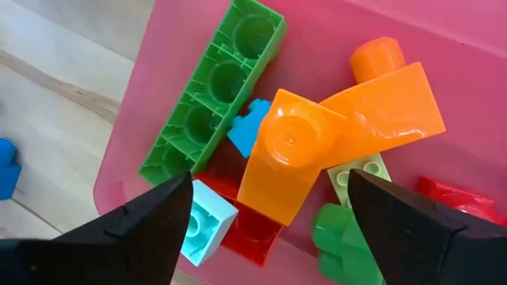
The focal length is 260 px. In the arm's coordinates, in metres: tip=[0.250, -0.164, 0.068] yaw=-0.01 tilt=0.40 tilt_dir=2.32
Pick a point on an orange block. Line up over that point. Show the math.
Orange block: pixel (292, 158)
Going straight down, the gripper lands at: (280, 180)
Offset right in the picture ≈ 0.008 m
Offset up in the picture ≈ 0.014 m
Picture right, in the arm's axes = (cos(yaw), sin(yaw)) = (cos(-0.01), sin(-0.01)) = (1.000, -0.010)
Picture up, in the arm's axes = (-sin(yaw), cos(yaw)) = (0.010, 1.000)
Move = offset right · picture right + offset up · picture up = 0.008 · (1.000, -0.010) + 0.014 · (0.010, 1.000) = (0.008, 0.014) m
New position = tip + move = (0.250, -0.164) + (0.008, 0.014) = (0.258, -0.150) m
Length of the move = √(0.008² + 0.014²) = 0.016 m
Already lined up (within 0.02 m)? 0.016 < 0.02, so yes
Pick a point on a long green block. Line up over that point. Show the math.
Long green block: pixel (214, 87)
Going straight down, the gripper lands at: (280, 180)
Offset right in the picture ≈ -0.048 m
Offset up in the picture ≈ 0.049 m
Picture right, in the arm's axes = (cos(yaw), sin(yaw)) = (cos(-0.01), sin(-0.01)) = (1.000, -0.010)
Picture up, in the arm's axes = (-sin(yaw), cos(yaw)) = (0.010, 1.000)
Move = offset right · picture right + offset up · picture up = -0.048 · (1.000, -0.010) + 0.049 · (0.010, 1.000) = (-0.048, 0.049) m
New position = tip + move = (0.250, -0.164) + (-0.048, 0.049) = (0.202, -0.115) m
Length of the move = √((-0.048)² + 0.049²) = 0.069 m
Already lined up (within 0.02 m)? 0.069 ≥ 0.02, so no
